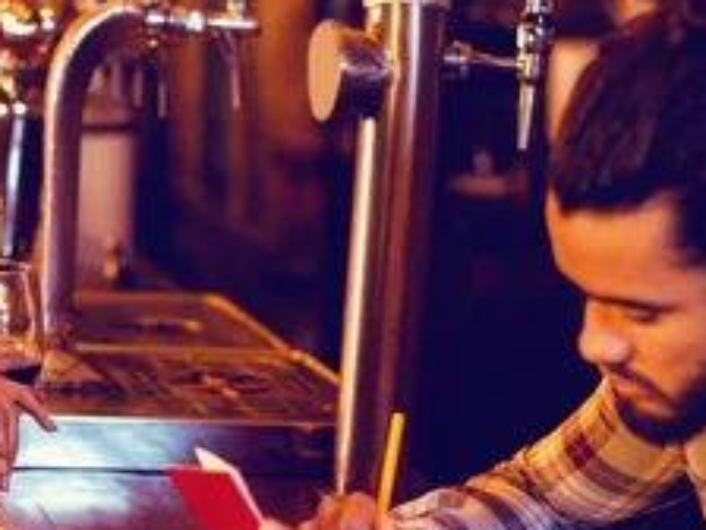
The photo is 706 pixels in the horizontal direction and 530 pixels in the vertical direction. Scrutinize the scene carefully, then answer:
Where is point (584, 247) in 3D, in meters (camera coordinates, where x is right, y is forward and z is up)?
(0.17, 1.62, 0.01)

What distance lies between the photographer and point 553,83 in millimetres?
6363

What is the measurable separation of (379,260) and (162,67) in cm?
69

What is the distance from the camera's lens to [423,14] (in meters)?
2.18

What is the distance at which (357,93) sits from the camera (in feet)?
7.05

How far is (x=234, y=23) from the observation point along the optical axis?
2509mm

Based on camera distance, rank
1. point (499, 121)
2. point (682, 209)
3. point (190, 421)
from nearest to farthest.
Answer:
1. point (682, 209)
2. point (190, 421)
3. point (499, 121)

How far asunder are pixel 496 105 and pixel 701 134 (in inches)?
200

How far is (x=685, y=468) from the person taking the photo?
1.96 meters

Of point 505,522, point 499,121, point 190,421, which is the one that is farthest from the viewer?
point 499,121

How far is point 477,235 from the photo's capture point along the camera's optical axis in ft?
20.5

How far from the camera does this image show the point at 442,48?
7.23 ft

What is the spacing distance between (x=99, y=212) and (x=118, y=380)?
1840 millimetres

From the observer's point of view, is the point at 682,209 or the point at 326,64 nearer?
the point at 682,209

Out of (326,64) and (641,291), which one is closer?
(641,291)

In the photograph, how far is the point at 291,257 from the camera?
27.6 feet

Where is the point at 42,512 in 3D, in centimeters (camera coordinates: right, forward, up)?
(-32, 215, -26)

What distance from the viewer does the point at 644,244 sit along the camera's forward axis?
1.59 meters

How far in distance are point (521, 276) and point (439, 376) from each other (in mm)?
700

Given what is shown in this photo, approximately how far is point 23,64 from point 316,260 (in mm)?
5097

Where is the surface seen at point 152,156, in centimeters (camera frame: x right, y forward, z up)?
(-58, 613, 32)

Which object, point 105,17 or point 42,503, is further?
point 105,17

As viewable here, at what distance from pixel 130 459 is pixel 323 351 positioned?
13.9 feet
